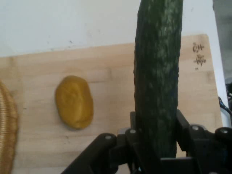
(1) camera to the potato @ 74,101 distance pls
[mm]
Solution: about 344 millimetres
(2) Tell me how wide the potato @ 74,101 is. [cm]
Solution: about 6.3 centimetres
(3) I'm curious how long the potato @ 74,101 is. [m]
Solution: about 0.090 metres
